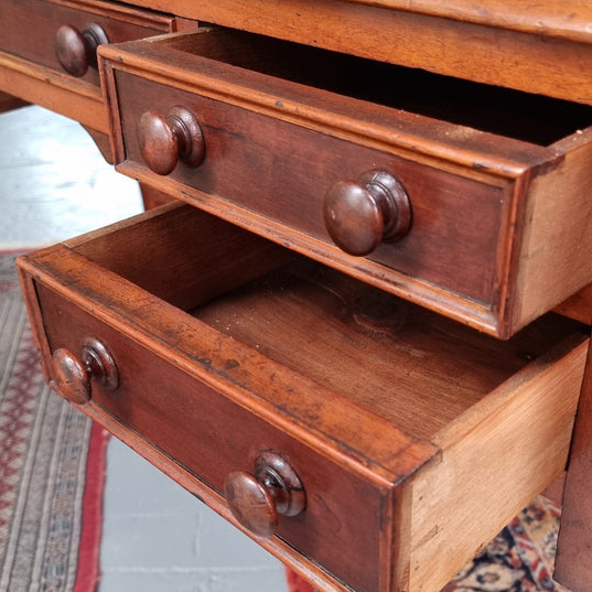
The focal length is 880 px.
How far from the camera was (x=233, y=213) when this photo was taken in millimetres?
527

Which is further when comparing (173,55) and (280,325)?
(280,325)

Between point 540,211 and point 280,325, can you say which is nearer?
point 540,211

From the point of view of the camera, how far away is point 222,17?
1.88 ft

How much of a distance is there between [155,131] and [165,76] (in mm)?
33

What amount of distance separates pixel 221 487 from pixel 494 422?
17 centimetres

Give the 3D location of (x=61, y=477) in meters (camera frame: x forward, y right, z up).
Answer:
(1.25, -0.33, -0.26)

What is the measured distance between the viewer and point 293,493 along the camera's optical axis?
17.7 inches

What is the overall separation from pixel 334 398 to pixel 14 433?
1.03 meters

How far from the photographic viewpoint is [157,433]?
0.55 m

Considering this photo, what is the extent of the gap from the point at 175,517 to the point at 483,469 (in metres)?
0.80

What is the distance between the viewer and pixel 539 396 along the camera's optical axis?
0.46m

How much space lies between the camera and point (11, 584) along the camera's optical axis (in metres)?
1.07

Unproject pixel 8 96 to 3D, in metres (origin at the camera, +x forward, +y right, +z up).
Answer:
(1.14, -0.36, 0.25)

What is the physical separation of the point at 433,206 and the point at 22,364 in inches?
49.6

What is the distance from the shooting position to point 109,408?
598 mm

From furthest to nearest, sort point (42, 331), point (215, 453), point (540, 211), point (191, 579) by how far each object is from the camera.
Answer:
point (191, 579)
point (42, 331)
point (215, 453)
point (540, 211)

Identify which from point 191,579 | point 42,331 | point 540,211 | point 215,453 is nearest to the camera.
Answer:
point 540,211

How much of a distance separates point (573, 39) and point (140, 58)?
26 cm

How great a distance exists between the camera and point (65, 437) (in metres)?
1.34

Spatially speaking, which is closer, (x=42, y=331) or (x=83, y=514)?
(x=42, y=331)

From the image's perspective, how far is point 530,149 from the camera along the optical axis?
375 millimetres

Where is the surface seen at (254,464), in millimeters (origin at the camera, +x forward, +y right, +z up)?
(473, -22, -91)
